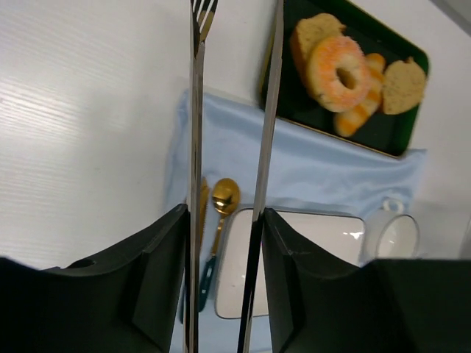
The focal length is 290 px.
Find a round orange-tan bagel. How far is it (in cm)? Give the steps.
Location: (337, 73)
Opposite edges: (331, 37), (343, 111)
Apparent size = √((343 − 331)² + (111 − 37)²) = 75 px
Physical size ≈ 9.2 cm
Depth = focal length × physical size ÷ apparent size = 290 × 9.2 ÷ 75 = 35.6 cm
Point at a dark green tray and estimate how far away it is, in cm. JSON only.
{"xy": [386, 134], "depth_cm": 49.7}
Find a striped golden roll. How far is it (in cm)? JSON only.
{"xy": [347, 121], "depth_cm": 41.6}
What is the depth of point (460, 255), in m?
0.680
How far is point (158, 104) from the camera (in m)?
0.325
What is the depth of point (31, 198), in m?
0.287
